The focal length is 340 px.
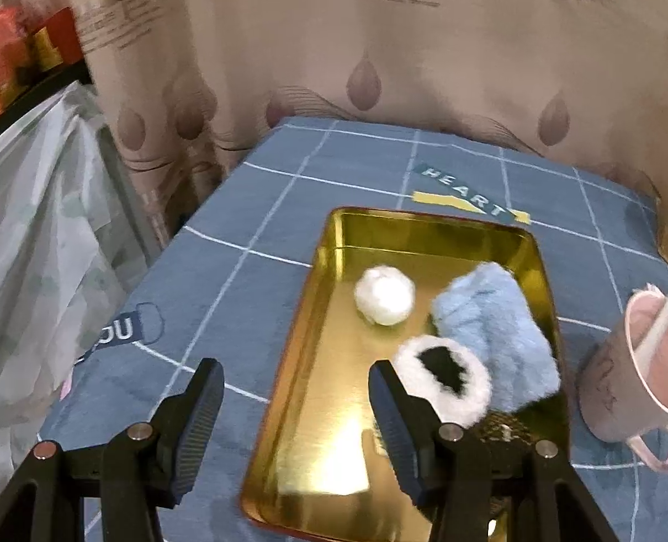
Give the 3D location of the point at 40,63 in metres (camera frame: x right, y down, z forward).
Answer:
(-0.597, -0.449, 0.404)

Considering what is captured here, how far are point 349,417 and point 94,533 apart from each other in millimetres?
207

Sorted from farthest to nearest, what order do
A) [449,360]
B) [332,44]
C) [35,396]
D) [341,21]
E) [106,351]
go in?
[35,396]
[332,44]
[341,21]
[106,351]
[449,360]

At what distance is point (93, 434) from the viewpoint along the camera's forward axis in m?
0.188

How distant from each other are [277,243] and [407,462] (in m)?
0.264

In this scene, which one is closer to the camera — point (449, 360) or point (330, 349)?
point (449, 360)

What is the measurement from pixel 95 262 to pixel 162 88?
1.137 ft

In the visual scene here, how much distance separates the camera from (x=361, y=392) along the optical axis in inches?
8.72

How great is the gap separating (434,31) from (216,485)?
51.9cm

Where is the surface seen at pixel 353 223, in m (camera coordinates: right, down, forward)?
(0.017, -0.040, 0.282)

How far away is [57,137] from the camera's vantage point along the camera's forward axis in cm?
42.6

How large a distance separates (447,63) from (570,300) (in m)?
0.327

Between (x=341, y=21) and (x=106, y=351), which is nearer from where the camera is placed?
(x=106, y=351)

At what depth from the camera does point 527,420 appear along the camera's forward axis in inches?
6.96

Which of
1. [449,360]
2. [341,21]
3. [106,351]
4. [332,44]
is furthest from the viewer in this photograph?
[332,44]

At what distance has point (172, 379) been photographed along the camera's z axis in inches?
8.97

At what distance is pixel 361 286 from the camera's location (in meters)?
0.249

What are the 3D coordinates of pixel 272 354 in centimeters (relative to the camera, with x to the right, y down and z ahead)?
(-4.5, 6.3, 24.4)

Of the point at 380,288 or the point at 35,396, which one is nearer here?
the point at 380,288

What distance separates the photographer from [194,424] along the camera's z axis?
0.080 metres

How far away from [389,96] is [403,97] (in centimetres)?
2.0

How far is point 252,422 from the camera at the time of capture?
8.25 inches

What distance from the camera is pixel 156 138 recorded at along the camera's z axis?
1.652 ft
